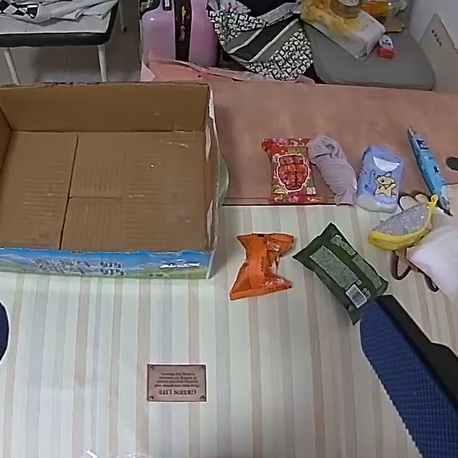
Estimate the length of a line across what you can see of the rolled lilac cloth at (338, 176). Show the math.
Actual span ≈ 12.9 cm
Edge pixels: (314, 137), (355, 202)
Apparent span = √((355 − 314)² + (202 − 137)²) = 77 px
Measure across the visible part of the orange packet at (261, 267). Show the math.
Actual span ≈ 9.2 cm
Edge pixels: (260, 295), (263, 233)
Apparent span = √((263 − 260)² + (295 − 233)²) = 62 px
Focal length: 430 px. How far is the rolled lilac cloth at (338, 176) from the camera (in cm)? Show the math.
Distance = focal length × actual span / apparent span = 430 × 12.9 / 77 = 72.0 cm
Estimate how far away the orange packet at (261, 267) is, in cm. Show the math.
Distance = focal length × actual span / apparent span = 430 × 9.2 / 62 = 63.8 cm
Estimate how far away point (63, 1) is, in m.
1.150
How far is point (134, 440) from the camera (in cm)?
48.8
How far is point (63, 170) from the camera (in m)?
0.664
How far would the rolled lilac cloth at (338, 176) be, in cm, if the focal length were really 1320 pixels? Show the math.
Distance = focal length × actual span / apparent span = 1320 × 12.9 / 77 = 221.1 cm
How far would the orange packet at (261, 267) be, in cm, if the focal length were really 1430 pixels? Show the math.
Distance = focal length × actual span / apparent span = 1430 × 9.2 / 62 = 212.2 cm
